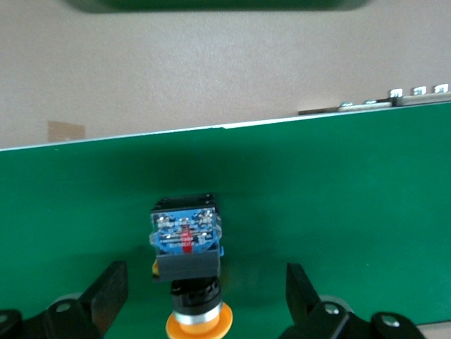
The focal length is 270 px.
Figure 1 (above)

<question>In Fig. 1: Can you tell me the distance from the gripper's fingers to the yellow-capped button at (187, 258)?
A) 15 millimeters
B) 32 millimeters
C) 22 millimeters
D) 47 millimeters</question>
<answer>B</answer>
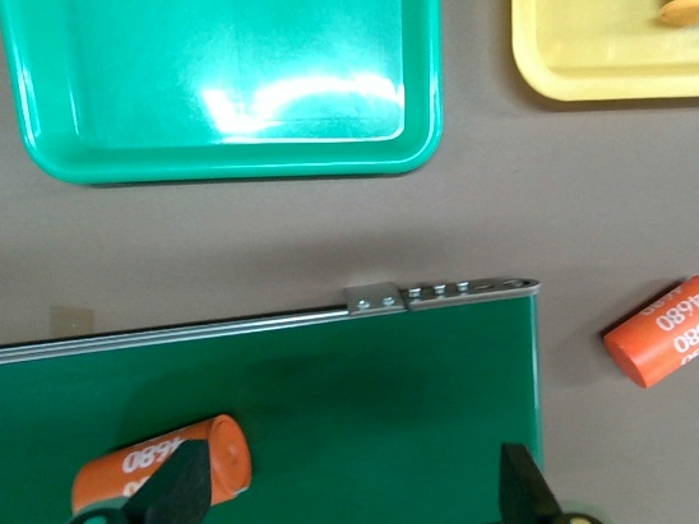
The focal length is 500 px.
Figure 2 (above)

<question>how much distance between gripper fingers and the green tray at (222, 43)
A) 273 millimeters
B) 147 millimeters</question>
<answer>A</answer>
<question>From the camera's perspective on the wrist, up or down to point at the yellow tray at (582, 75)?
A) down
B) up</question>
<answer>B</answer>
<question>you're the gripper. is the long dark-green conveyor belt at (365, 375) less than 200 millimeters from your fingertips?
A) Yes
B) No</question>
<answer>A</answer>
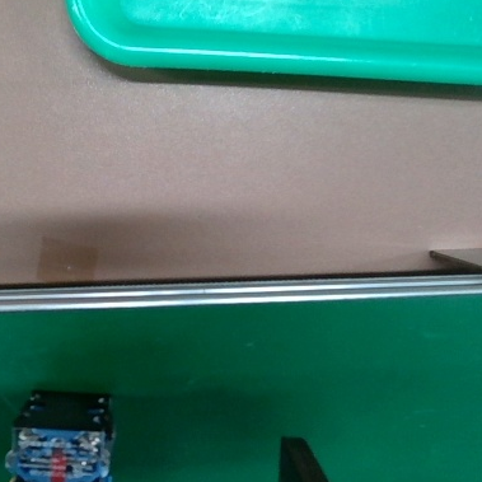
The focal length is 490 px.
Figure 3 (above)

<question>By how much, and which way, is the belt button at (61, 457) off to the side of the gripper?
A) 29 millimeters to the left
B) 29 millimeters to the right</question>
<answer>A</answer>
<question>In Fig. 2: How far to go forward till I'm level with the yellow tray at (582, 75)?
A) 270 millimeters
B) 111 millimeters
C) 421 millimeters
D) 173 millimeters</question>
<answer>D</answer>
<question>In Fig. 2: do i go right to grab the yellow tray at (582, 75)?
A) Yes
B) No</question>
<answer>A</answer>
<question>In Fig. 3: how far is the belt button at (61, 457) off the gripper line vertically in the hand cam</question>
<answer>9 millimeters down</answer>
